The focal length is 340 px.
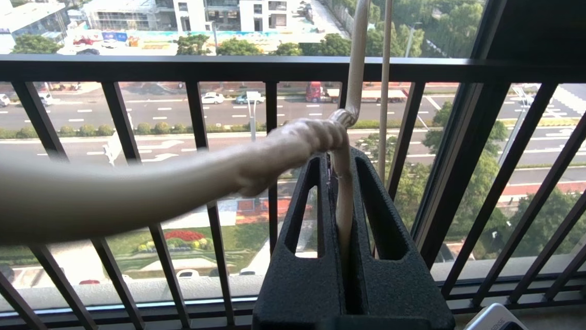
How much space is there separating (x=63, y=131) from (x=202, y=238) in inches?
12.18

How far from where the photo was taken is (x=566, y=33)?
51.0cm

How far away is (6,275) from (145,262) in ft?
0.86

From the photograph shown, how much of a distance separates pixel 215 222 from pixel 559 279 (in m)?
0.94

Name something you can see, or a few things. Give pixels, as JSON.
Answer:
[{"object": "hanger", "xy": [357, 58]}]

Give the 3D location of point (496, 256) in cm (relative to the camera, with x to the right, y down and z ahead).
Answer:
(53.2, 23.9, 84.4)

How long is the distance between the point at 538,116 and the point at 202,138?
577 mm

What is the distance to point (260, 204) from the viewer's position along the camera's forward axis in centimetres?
65.8

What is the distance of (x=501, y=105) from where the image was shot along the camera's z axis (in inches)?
22.54

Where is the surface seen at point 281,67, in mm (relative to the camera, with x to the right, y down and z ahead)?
(-13, -139, 490)

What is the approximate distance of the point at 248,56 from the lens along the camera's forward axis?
0.49 m

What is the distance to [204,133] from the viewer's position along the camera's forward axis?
0.54m

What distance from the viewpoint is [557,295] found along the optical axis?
3.030ft

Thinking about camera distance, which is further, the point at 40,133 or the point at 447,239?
the point at 447,239

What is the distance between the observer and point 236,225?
2.240ft

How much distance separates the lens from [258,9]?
1.630 ft
